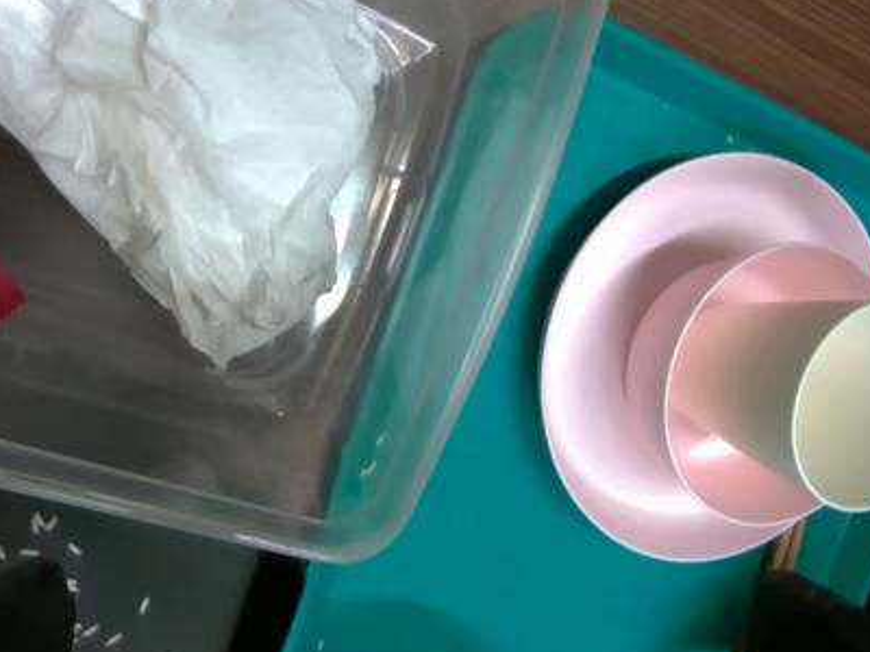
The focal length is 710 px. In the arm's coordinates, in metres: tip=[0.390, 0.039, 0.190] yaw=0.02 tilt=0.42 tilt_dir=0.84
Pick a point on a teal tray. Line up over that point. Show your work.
Teal tray: pixel (553, 635)
Where the gripper would land: (269, 361)
Offset right in the image ≈ 0.132 m
Offset up in the image ≈ -0.142 m
Image right, in the arm's axes = (cos(yaw), sin(yaw)) = (cos(0.02), sin(0.02)) = (1.000, 0.020)
Image up, in the arm's axes = (-sin(yaw), cos(yaw)) = (-0.020, 1.000)
Move = offset right · image right + offset up · image up = 0.132 · (1.000, 0.020) + (-0.142) · (-0.020, 1.000) = (0.135, -0.139) m
New position = tip + move = (0.390, 0.039) + (0.135, -0.139) = (0.525, -0.100) m
Distance to move = √(0.135² + (-0.139)²) = 0.194 m
Already lined up (within 0.02 m)? 0.194 ≥ 0.02, so no
